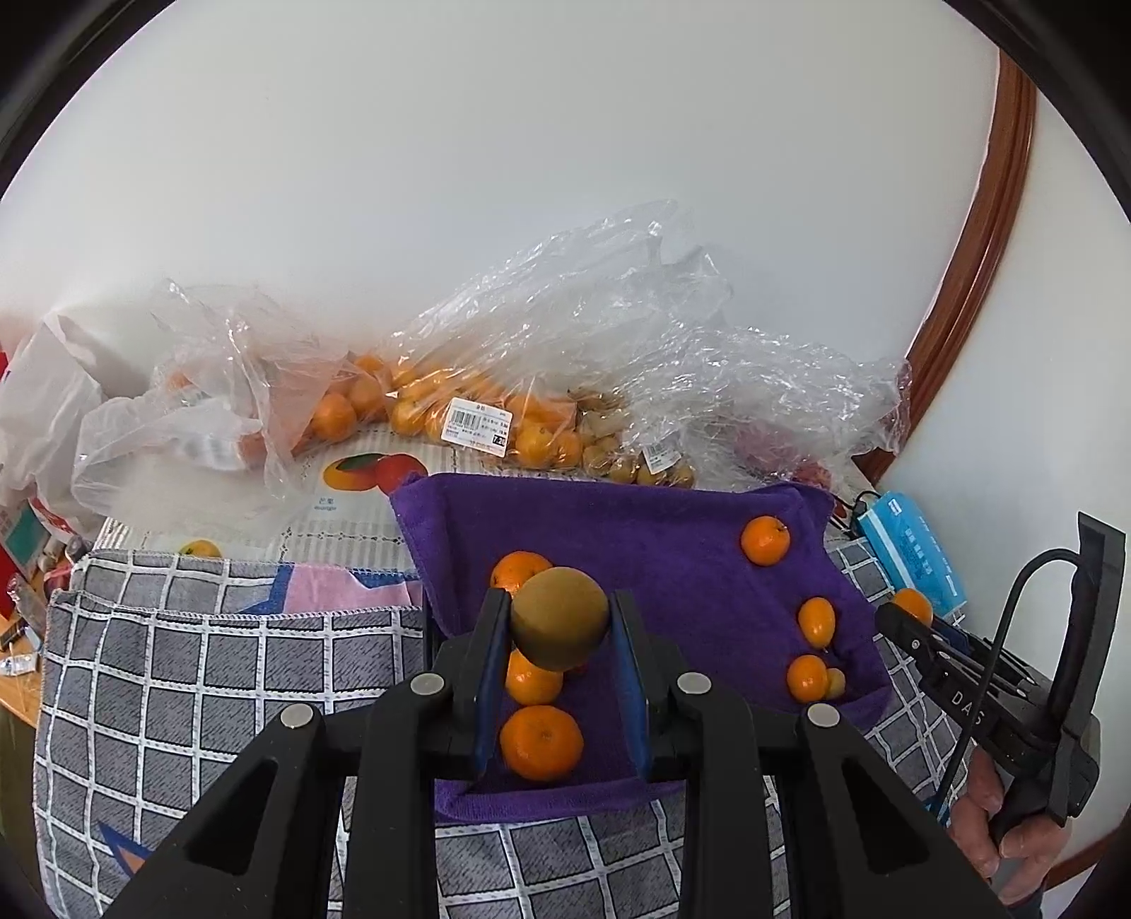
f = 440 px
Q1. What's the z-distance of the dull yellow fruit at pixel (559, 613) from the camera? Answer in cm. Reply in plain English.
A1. Around 10.7 cm.

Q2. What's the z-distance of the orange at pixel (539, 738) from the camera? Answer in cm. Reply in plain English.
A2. Around 18.1 cm.

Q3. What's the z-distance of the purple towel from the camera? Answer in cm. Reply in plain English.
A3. Around 33.3 cm.

